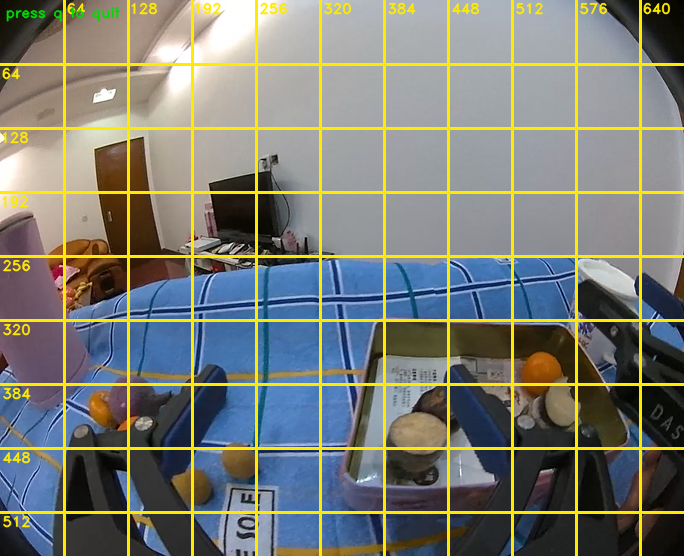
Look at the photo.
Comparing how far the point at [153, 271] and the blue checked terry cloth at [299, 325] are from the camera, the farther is the point at [153, 271].
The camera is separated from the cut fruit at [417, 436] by thirteen centimetres.
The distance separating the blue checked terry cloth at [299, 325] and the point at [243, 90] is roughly two hundred twelve centimetres.
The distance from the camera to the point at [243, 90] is one hundred forty-eight centimetres.
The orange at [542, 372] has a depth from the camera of sixteen centimetres.
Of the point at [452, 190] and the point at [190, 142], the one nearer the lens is the point at [452, 190].
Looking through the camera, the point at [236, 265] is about one hundred fifty-eight centimetres away.
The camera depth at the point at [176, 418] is seven centimetres.
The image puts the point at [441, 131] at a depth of ninety-five centimetres.
